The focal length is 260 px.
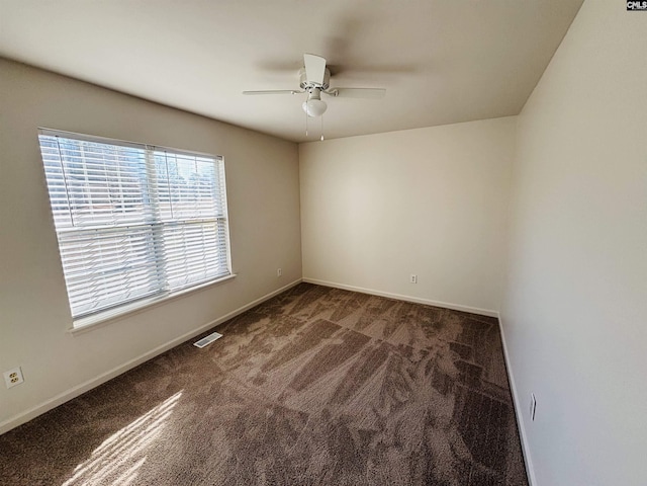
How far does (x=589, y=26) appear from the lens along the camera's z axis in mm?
1079

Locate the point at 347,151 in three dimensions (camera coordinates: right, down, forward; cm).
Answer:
(36, -138, 387)

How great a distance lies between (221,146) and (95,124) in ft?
3.87

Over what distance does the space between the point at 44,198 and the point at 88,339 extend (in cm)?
111

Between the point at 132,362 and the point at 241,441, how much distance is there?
4.64 feet

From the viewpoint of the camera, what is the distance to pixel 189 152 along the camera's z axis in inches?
106

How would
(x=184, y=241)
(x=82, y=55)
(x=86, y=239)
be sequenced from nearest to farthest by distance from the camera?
(x=82, y=55)
(x=86, y=239)
(x=184, y=241)

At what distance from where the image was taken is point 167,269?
2621 millimetres

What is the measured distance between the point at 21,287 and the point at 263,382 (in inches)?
71.3

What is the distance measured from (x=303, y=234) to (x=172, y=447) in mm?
3324

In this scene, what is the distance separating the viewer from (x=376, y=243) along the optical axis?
388 cm

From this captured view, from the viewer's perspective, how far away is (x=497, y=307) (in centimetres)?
318

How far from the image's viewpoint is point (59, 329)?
1.90 m

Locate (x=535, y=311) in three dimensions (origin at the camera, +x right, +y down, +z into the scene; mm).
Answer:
(1302, 419, 1574)

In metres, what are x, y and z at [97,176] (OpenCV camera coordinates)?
(-1.82, -0.53, 2.06)

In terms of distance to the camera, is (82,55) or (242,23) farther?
(82,55)

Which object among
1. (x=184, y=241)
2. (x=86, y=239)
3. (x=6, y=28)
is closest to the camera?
(x=6, y=28)

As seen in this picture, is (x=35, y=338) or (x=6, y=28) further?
(x=35, y=338)

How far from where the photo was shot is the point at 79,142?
6.43 ft

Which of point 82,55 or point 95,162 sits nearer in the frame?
point 82,55

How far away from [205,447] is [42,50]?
2575 mm

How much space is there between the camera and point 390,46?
5.00 feet

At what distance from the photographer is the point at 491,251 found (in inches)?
124
